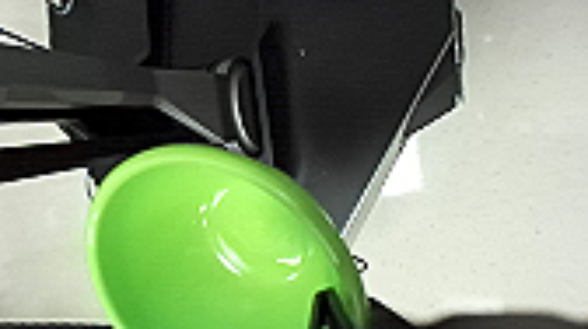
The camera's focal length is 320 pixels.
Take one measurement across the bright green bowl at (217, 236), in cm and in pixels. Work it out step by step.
Actual size ≈ 11.5 cm
Endpoints: (89, 236), (337, 236)
Apparent size = 337 - 89 = 248 px
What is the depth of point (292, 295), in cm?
15.9
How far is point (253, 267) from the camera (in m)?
0.170
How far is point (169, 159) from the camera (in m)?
0.142
